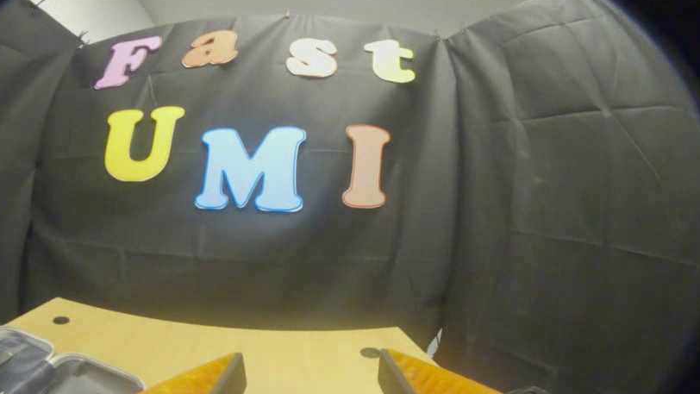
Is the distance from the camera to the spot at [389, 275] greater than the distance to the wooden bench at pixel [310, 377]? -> Yes.
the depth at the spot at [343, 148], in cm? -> The spot at [343, 148] sits about 84.4 cm away.
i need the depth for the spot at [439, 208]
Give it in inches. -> 35.1 in, roughly.
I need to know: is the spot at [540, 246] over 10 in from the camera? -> Yes.
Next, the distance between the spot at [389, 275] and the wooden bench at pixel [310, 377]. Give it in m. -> That's roughly 0.450 m.
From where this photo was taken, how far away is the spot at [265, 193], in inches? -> 30.2 in from the camera.
